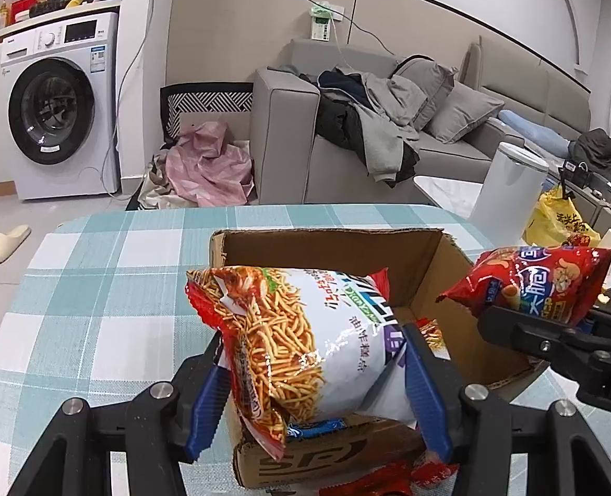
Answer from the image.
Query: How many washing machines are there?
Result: There is one washing machine.
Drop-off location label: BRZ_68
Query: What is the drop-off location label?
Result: BRZ_68
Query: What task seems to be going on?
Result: Snack bags are being moved into or out of a cardboard box.
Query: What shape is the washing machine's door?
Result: Round
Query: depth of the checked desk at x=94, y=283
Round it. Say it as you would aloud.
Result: Thirty-six centimetres.
